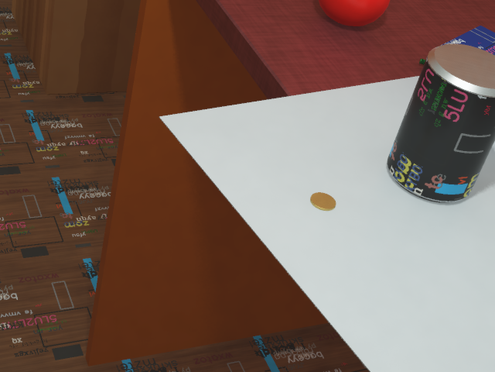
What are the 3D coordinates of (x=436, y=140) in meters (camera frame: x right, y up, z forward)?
(0.146, 0.035, 0.671)

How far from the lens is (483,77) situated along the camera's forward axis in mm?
655

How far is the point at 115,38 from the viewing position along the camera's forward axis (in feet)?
6.819

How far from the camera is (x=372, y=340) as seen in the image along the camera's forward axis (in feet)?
1.857

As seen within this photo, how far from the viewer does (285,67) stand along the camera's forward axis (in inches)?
32.80

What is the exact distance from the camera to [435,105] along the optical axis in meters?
0.661

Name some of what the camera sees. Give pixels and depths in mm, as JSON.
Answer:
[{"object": "can", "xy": [446, 125], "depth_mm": 661}]

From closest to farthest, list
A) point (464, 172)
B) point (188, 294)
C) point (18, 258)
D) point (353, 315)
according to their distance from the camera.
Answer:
point (353, 315)
point (464, 172)
point (188, 294)
point (18, 258)

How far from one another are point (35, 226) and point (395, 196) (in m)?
1.169

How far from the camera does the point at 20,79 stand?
2.135 meters

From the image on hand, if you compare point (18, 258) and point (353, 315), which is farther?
point (18, 258)

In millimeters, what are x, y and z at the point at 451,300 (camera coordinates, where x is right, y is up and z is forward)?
(144, -81, 615)

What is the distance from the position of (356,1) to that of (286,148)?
0.797 ft

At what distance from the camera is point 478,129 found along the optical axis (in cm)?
66.0

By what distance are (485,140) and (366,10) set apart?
27.5 centimetres

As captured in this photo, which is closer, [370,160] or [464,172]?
[464,172]

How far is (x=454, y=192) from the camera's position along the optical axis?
69.8 centimetres

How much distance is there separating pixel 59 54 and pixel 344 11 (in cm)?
127.6
